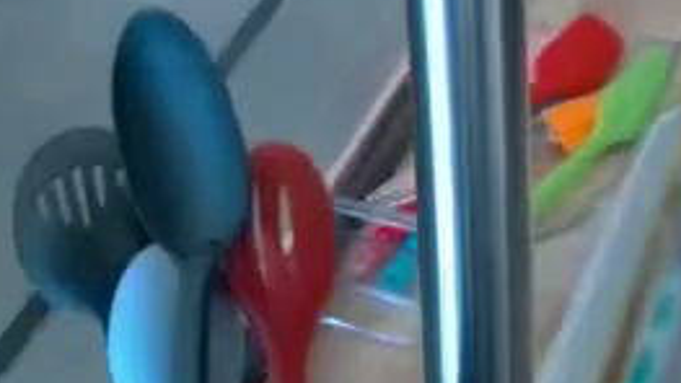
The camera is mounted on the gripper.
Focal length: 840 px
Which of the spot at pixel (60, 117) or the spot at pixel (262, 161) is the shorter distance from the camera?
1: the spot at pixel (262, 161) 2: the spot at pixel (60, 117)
1
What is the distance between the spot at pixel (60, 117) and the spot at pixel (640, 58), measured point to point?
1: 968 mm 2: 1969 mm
2
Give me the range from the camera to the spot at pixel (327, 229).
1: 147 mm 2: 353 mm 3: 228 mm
2
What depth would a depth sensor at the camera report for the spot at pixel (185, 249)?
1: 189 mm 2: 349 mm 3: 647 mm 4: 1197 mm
2
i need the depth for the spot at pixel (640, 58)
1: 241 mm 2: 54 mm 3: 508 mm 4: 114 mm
3
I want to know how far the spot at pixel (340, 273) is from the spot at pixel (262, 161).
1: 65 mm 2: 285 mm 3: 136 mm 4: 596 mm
3
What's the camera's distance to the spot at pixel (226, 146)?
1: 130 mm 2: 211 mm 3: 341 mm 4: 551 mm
3
